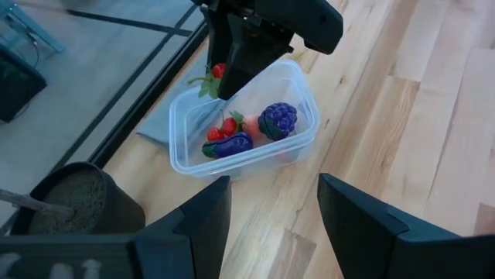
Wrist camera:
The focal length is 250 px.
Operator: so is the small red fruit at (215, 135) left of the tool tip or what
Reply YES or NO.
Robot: YES
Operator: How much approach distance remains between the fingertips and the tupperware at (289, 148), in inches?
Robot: Close to 5.9 inches.
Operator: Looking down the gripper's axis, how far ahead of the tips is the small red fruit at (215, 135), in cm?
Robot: Approximately 25.0 centimetres.
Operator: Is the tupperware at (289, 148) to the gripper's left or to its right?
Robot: Going by the photo, right.
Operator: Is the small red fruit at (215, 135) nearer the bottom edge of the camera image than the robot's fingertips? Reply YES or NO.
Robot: NO.
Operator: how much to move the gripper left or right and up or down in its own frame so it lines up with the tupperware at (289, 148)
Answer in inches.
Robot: Go 1.2 inches right and 1.6 inches down.
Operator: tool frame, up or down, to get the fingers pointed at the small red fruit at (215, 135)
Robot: Shift down.
